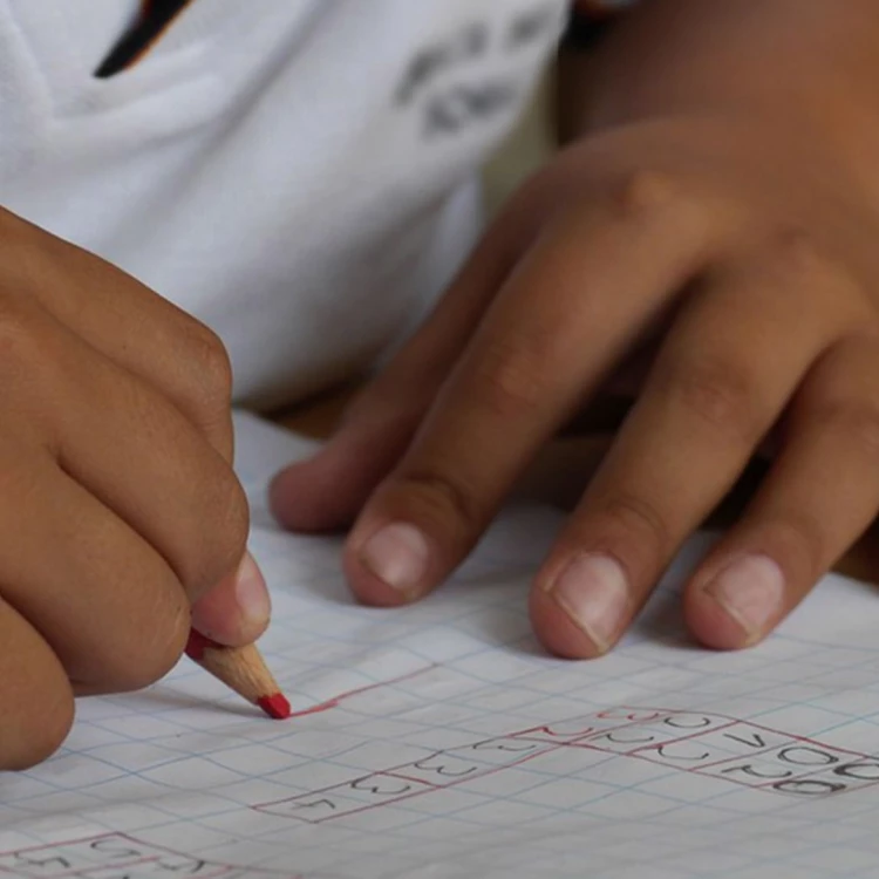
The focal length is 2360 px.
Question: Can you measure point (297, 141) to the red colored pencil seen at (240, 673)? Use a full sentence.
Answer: distance from point (297, 141) to the red colored pencil seen at (240, 673) is roughly 0.183 metres

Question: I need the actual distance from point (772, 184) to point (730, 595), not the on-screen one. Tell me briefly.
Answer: Straight-line distance, point (772, 184) to point (730, 595): 0.124 metres.

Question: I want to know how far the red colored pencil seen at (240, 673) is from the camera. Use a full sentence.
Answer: The z-distance from the camera to the red colored pencil seen at (240, 673) is 0.359 metres.

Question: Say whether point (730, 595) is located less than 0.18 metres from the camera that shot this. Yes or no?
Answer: No

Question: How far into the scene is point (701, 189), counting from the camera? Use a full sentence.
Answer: The distance between the camera and point (701, 189) comes out to 0.461 metres.

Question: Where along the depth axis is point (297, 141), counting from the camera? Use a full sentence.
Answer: From where the picture was taken, point (297, 141) is about 0.512 metres away.

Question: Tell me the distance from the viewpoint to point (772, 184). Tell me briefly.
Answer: Point (772, 184) is at a depth of 0.481 metres.

